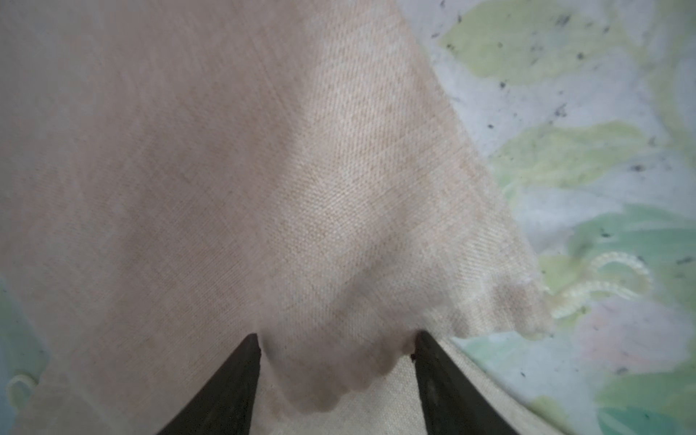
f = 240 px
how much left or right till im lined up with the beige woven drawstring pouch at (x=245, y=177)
left 3.8 cm
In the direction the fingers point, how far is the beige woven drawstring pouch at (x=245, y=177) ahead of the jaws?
3.1 cm
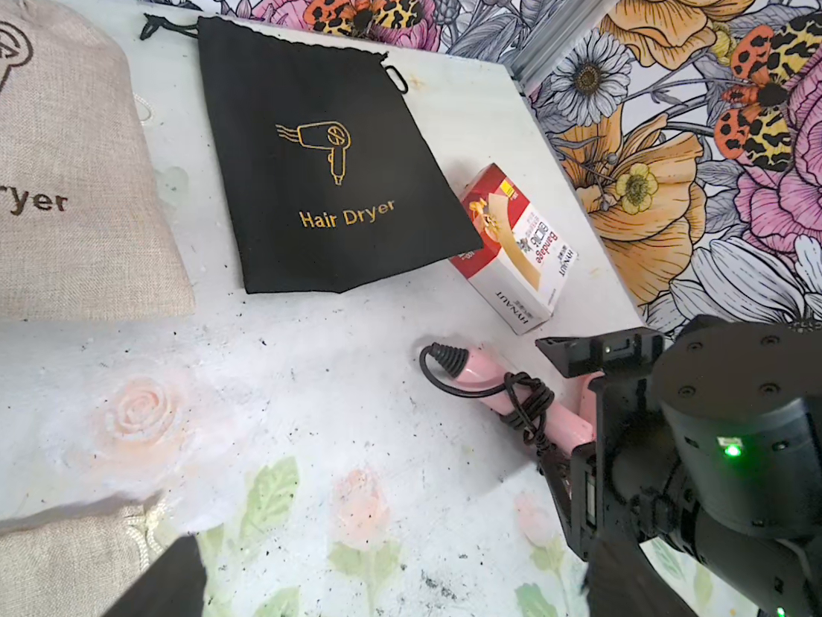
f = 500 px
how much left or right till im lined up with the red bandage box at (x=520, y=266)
right 11.3 cm
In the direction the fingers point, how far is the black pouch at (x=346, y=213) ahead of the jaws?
35.9 cm
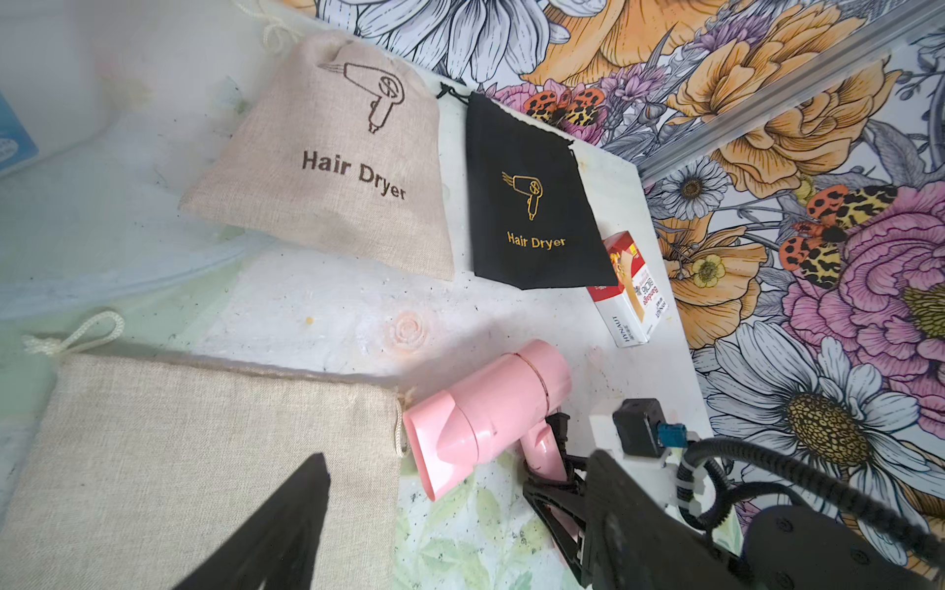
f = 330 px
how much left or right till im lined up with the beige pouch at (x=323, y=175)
left 9.9 cm
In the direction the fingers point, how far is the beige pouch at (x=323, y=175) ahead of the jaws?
18.2 cm
